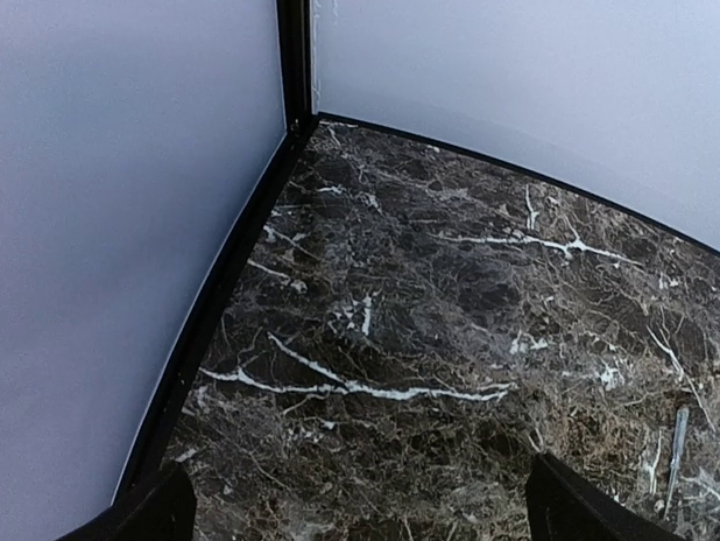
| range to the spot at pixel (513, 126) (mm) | 463 |
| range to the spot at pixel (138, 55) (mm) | 210 |
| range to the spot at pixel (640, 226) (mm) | 461 |
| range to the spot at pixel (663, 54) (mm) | 303 |
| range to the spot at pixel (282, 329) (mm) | 363 |
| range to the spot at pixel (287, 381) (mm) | 339 |
